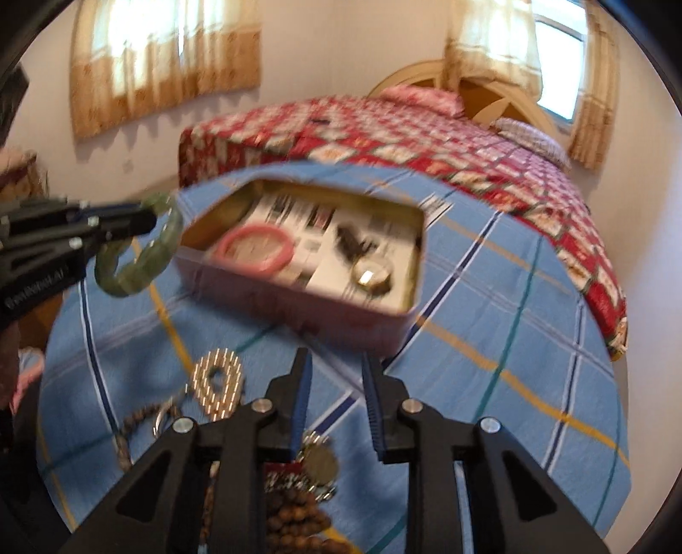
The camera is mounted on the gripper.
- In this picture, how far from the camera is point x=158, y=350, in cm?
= 16.6
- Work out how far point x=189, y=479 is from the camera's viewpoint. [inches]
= 2.0
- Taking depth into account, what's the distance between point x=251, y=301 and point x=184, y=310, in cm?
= 6.9
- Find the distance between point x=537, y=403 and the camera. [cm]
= 14.1
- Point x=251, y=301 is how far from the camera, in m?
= 0.184
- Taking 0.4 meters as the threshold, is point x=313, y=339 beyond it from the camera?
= nope
